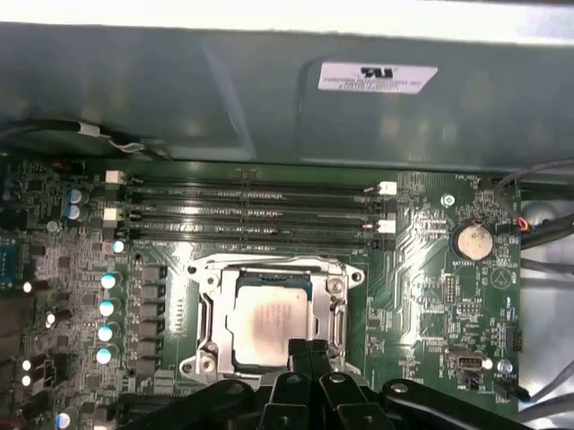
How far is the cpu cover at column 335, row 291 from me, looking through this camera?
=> About 19.7 cm
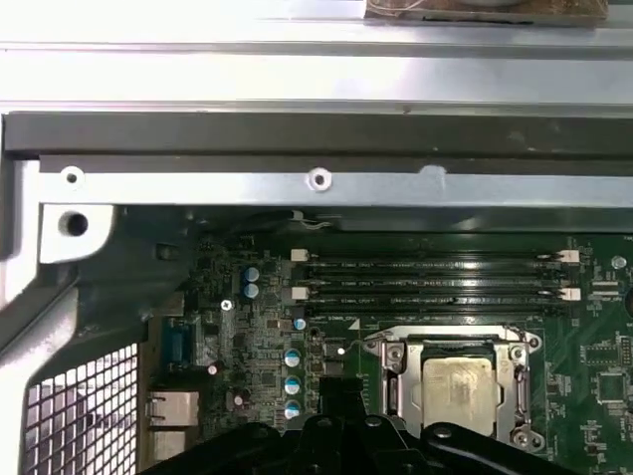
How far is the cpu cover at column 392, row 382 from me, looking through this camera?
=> About 21.8 cm
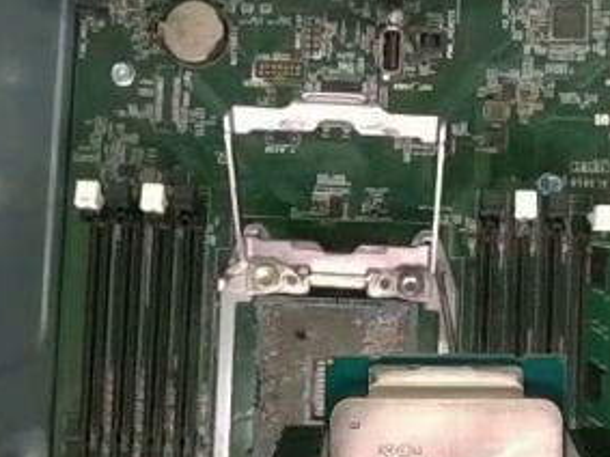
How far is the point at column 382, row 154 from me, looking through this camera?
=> About 27.7 cm
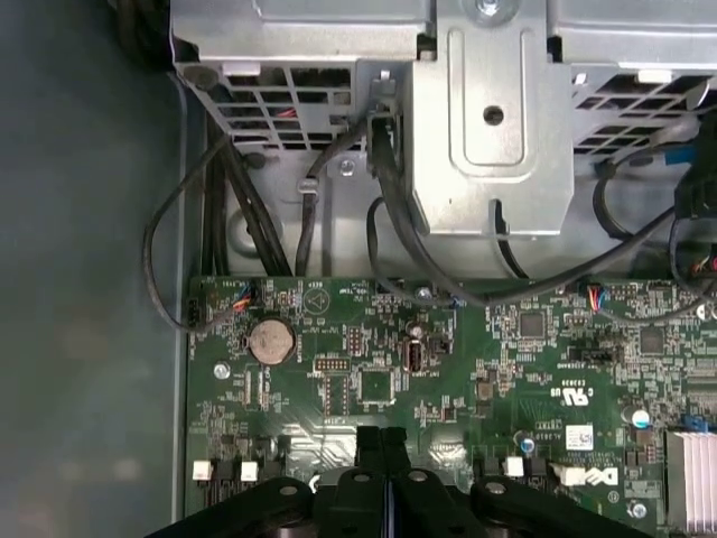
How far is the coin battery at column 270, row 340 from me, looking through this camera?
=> About 20.3 cm
